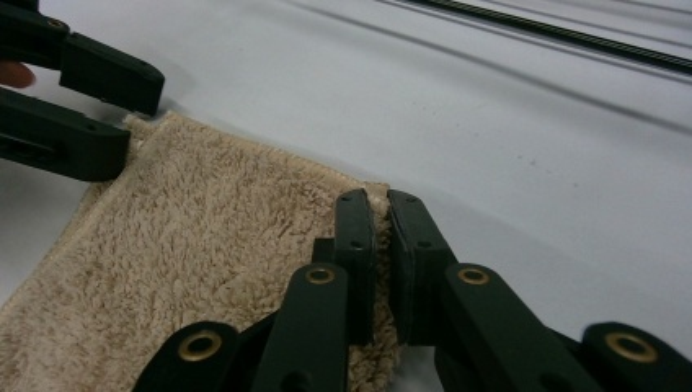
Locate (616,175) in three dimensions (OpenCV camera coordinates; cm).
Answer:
(9.1, -0.7, 11.8)

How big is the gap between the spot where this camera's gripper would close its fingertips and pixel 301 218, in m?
0.02

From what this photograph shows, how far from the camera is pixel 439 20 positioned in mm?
172

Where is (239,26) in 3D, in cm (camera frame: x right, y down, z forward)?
(-6.2, -9.8, 20.5)

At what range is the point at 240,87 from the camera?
179mm

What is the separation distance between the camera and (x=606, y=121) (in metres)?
0.13

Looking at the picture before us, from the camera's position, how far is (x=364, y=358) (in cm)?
8.3

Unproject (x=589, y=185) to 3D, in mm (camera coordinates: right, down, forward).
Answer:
(82, -3, 118)

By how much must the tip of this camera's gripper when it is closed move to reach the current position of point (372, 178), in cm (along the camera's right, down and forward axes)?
(0.2, -1.3, 2.5)

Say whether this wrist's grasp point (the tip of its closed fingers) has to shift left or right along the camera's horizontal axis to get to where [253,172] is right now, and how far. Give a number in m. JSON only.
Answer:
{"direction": "left", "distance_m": 0.041}

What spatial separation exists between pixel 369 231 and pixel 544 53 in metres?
0.12

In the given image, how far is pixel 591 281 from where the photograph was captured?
104 millimetres

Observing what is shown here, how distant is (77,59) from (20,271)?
9.5 centimetres

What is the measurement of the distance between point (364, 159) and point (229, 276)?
0.230 ft

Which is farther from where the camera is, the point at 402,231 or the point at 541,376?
the point at 402,231

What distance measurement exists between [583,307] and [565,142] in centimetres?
5.9

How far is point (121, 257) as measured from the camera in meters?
0.11

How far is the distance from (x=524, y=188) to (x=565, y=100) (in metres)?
0.04

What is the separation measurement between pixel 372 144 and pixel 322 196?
0.150 ft

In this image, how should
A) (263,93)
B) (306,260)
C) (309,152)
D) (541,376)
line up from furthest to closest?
(263,93) → (309,152) → (306,260) → (541,376)

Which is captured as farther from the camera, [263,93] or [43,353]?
[263,93]

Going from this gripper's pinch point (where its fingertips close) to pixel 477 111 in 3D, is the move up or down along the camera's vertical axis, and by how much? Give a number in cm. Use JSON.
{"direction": "up", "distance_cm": 4.0}

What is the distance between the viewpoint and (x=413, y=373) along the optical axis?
0.09 m

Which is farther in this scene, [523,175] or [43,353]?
[523,175]

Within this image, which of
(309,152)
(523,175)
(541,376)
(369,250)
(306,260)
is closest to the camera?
(541,376)

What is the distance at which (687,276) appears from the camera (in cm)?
10.0

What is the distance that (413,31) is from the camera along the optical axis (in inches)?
6.77
